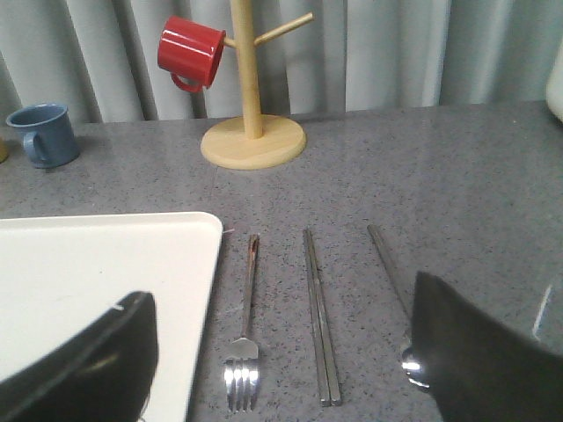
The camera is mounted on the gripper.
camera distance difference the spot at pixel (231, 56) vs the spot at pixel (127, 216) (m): 0.189
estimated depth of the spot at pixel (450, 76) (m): 0.686
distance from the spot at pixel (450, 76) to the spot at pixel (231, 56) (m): 0.344
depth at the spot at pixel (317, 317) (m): 0.355
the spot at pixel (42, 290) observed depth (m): 0.397
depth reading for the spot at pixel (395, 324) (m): 0.347
